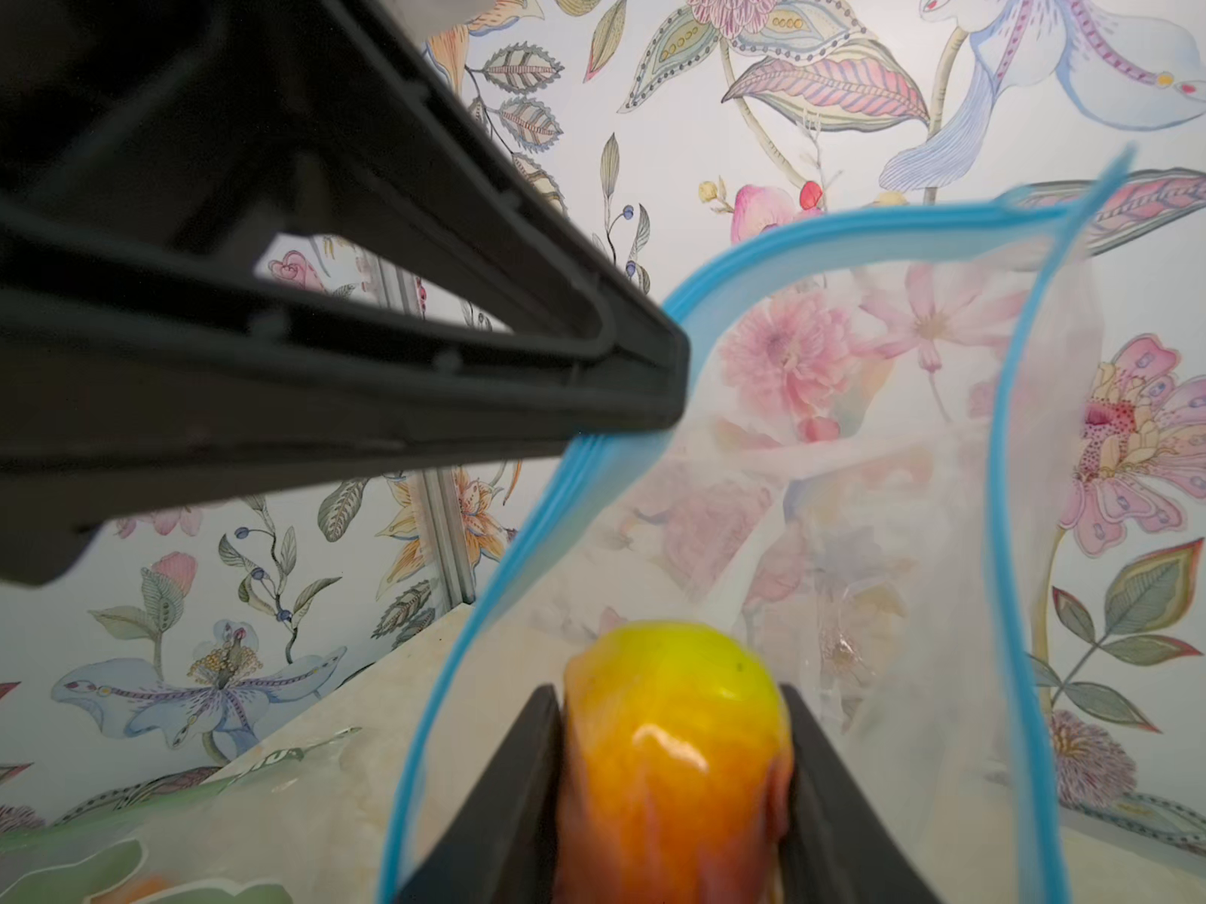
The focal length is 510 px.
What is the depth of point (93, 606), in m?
0.442
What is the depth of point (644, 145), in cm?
44.1
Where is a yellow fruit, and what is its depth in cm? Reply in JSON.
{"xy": [680, 742], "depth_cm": 6.5}
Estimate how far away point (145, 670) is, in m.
0.475
